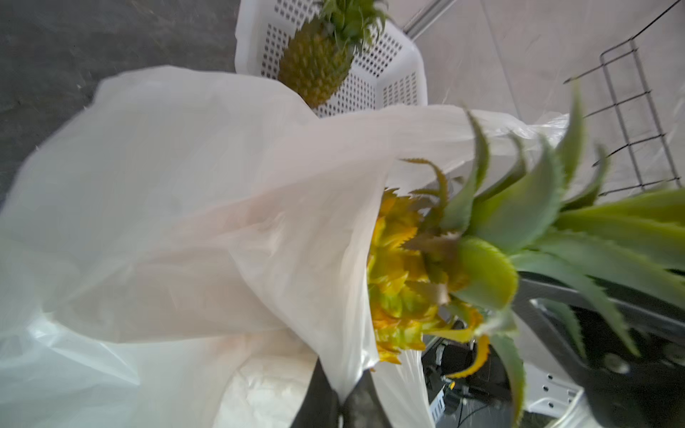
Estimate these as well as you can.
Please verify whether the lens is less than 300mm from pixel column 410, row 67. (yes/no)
no
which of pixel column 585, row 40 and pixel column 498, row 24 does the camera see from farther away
pixel column 498, row 24
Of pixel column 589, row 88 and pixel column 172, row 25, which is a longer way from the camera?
pixel column 589, row 88
